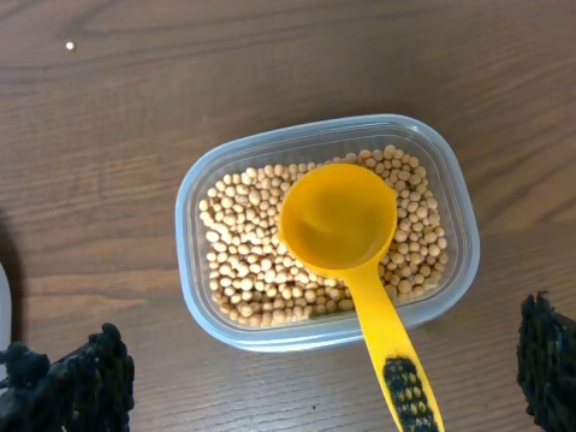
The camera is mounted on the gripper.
Question: In this image, how far are the gripper's fingertips from the small yellow scoop, in centimetres? Number only.
Answer: 14.6

Question: How far would the fingers have to move in a straight line to touch the bowl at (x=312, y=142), in centimetres? Number only.
Answer: 15.3

